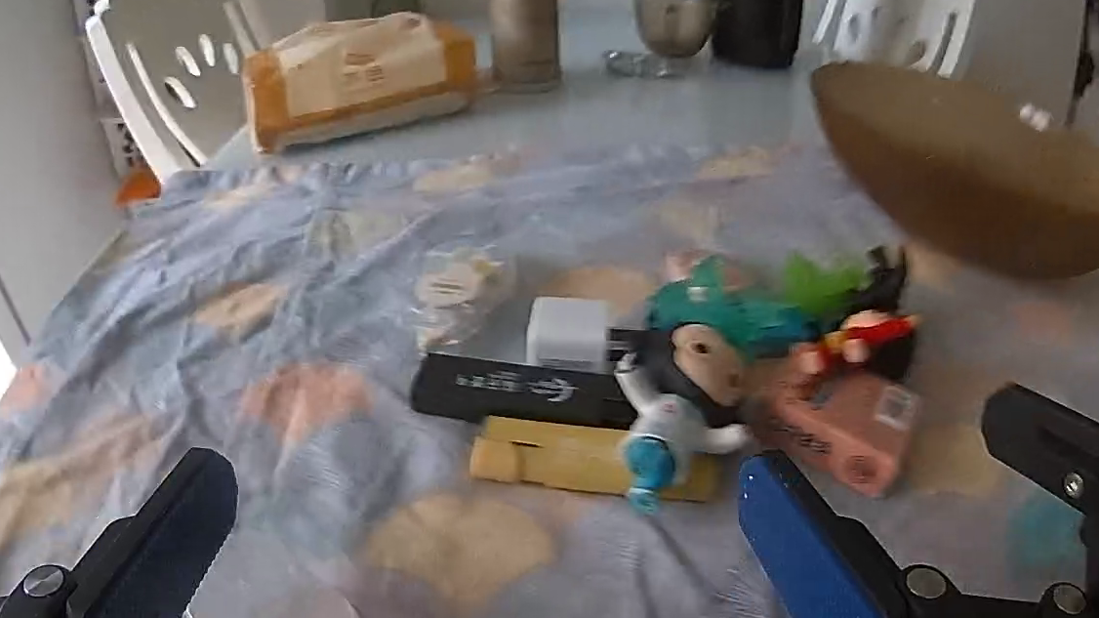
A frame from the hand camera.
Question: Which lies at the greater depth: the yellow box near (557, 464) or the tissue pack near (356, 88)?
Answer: the tissue pack

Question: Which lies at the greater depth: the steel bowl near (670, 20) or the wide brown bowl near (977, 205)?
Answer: the steel bowl

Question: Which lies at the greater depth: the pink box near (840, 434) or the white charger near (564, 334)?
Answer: the white charger

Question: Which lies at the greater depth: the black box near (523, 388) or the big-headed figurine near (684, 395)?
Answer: the black box

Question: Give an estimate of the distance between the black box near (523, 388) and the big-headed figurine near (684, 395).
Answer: 6.0 centimeters

